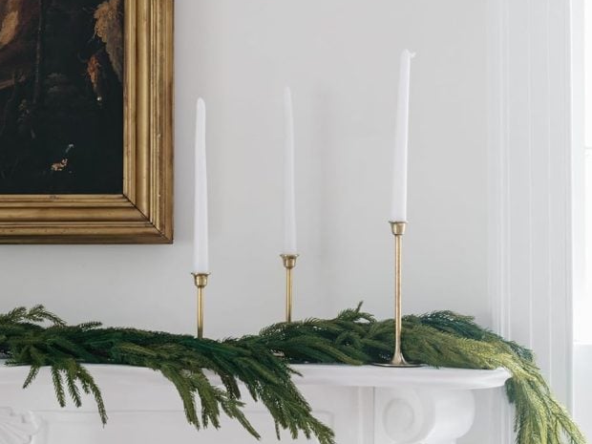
**Question:** How long is the gold candle holder at pixel x=398, y=298 at its longest point (centimetres)?
**Answer:** 20 centimeters

**Question:** I want to know how far the gold candle holder at pixel x=398, y=298 is from the camera. Use centimetres.
**Answer:** 171 centimeters

**Question:** What would the tall white candle at pixel x=201, y=192 measure tip to tip (centimetres)?
**Answer:** 25 centimeters

